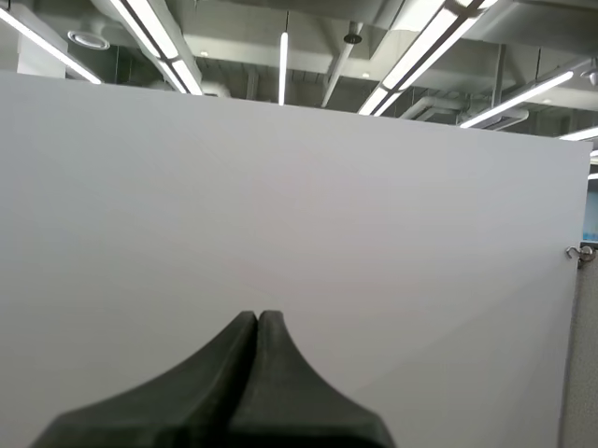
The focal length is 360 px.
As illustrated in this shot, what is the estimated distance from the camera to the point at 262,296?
475mm

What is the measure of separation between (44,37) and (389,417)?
3.615 metres

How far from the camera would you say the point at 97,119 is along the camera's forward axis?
0.451m

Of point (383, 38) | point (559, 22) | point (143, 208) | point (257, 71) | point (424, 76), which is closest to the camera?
point (143, 208)

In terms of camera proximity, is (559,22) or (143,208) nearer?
(143,208)

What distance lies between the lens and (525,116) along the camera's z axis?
3159 mm

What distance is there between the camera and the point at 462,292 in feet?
1.612

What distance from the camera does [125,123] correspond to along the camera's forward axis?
1.486ft

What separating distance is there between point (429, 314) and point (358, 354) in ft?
0.364

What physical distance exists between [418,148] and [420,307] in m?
0.212

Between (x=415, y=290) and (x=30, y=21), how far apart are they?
3.588 meters

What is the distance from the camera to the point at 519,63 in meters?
2.911

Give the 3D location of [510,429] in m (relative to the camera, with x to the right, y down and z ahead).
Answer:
(0.297, 0.288, 0.509)

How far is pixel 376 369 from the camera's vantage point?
492 mm

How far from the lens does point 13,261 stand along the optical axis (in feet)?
1.506

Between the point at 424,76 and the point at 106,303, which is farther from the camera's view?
the point at 424,76

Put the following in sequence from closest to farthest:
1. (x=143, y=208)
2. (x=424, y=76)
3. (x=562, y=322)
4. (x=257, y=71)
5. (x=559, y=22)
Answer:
(x=143, y=208) → (x=562, y=322) → (x=559, y=22) → (x=424, y=76) → (x=257, y=71)

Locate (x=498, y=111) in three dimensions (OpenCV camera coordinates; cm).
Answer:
(152.5, -90.1, 277.7)

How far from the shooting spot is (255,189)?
462 mm

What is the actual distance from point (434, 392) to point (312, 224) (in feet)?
0.952

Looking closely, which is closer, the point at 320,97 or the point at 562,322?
the point at 562,322

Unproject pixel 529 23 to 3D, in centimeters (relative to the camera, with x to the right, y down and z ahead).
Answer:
(110.4, -99.0, 173.6)

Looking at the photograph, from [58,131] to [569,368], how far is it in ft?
2.480
